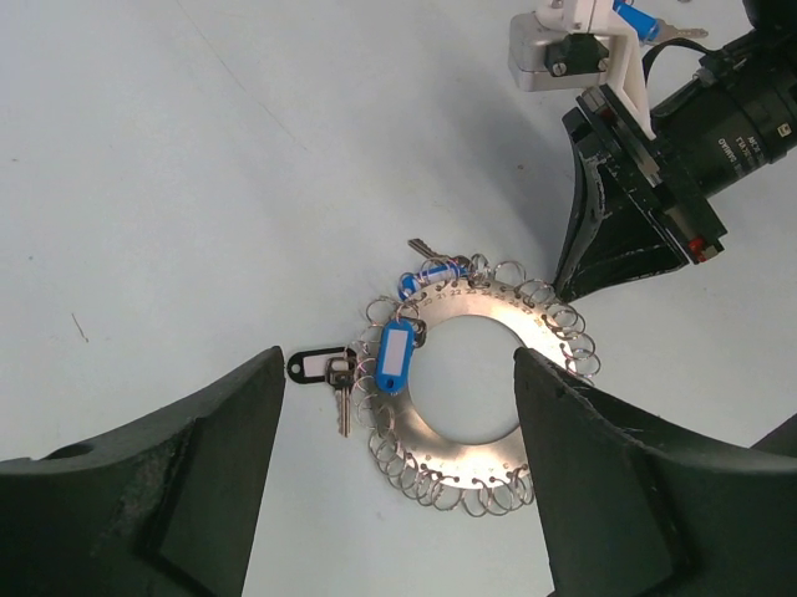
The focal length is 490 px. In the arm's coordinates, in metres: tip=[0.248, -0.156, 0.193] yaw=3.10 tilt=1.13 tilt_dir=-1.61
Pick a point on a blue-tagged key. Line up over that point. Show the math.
Blue-tagged key: pixel (396, 347)
Where the gripper would land: (402, 395)
Gap right in the picture: about -0.003 m
Gap up in the picture: about 0.030 m
Picture right, in the arm's axes = (cos(yaw), sin(yaw)) = (cos(3.10), sin(3.10)) = (-0.999, 0.042)
Picture up, in the arm's axes = (-sin(yaw), cos(yaw)) = (-0.042, -0.999)
Move = gap right * picture right + gap up * picture up = -0.003 * (-0.999, 0.042) + 0.030 * (-0.042, -0.999) = (0.002, -0.030) m
Target = tip + move = (0.248, -0.156) + (0.002, -0.030) = (0.250, -0.186) m
Length of the move = sqrt(0.002^2 + (-0.030)^2) = 0.030 m
Already lined up (within 0.02 m)? 0.030 >= 0.02, so no
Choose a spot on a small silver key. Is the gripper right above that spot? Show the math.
Small silver key: pixel (668, 31)
Where the gripper would land: (402, 395)
Gap right in the picture: about 0.214 m
Gap up in the picture: about 0.285 m
Picture right, in the arm's axes = (cos(yaw), sin(yaw)) = (cos(3.10), sin(3.10)) = (-0.999, 0.042)
Picture up, in the arm's axes = (-sin(yaw), cos(yaw)) = (-0.042, -0.999)
Move = gap right * picture right + gap up * picture up = 0.214 * (-0.999, 0.042) + 0.285 * (-0.042, -0.999) = (-0.226, -0.276) m
Target = tip + move = (0.248, -0.156) + (-0.226, -0.276) = (0.022, -0.432) m
Length of the move = sqrt((-0.226)^2 + (-0.276)^2) = 0.357 m
Lined up (within 0.02 m)? 0.357 >= 0.02, so no
